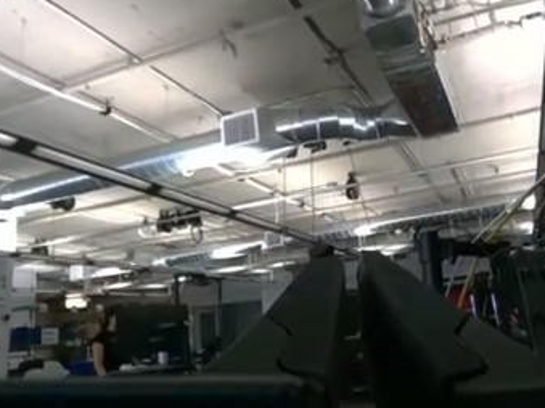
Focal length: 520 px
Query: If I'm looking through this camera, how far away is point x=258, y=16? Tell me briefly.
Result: 9.9 ft.
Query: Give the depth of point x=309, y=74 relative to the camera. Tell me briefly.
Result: 11.8 ft from the camera.
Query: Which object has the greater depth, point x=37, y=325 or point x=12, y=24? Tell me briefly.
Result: Point x=37, y=325 sits farther back.
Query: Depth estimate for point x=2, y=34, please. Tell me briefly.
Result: About 9.9 ft.
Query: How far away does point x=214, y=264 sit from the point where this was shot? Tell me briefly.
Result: Maybe 17.7 ft.
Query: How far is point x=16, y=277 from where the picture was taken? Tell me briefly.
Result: Somewhere near 17.1 ft.
